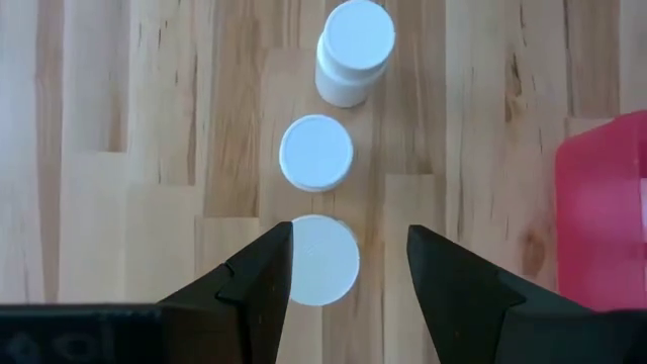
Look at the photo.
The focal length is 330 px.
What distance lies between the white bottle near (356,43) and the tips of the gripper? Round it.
I estimate 4 in.

